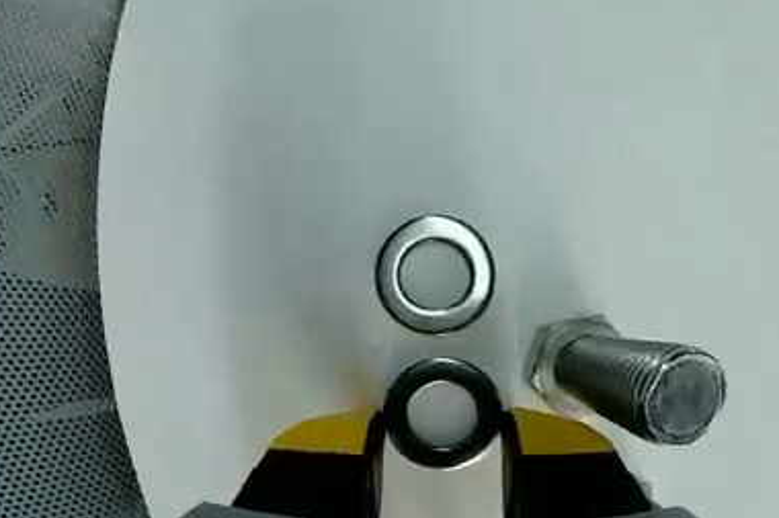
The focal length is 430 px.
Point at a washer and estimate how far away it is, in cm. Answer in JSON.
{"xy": [447, 230], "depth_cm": 13.7}
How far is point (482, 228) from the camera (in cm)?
13.8
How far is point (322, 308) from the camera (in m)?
0.134
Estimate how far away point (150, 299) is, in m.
0.135
